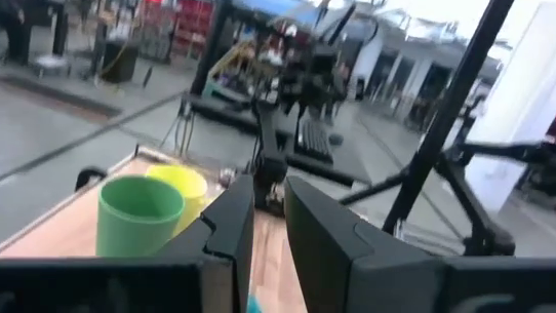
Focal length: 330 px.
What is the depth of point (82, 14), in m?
3.907
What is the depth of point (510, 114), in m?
3.304
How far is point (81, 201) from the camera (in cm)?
49.1
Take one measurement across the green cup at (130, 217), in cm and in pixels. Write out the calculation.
True size ≈ 7.4 cm
Opposite edges: (98, 217), (180, 217)
Size in the image = 180 − 98 = 82 px
